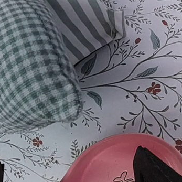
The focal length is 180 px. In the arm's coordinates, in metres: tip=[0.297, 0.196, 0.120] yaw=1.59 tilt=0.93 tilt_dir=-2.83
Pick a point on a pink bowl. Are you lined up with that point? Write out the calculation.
Pink bowl: at (123, 170)
Going straight down, the gripper lands at: (99, 153)
Gap right in the picture ≈ 0.023 m
Gap up in the picture ≈ -0.021 m
Picture right, in the arm's axes = (cos(yaw), sin(yaw)) = (cos(1.59), sin(1.59)) = (-0.019, 1.000)
Picture up, in the arm's axes = (-sin(yaw), cos(yaw)) = (-1.000, -0.019)
Move = gap right * picture right + gap up * picture up = 0.023 * (-0.019, 1.000) + (-0.021) * (-1.000, -0.019) = (0.021, 0.023) m
New position = tip + move = (0.297, 0.196) + (0.021, 0.023) = (0.318, 0.219) m
Length of the move = sqrt(0.021^2 + 0.023^2) = 0.031 m
Lined up (within 0.02 m)? 0.031 >= 0.02, so no
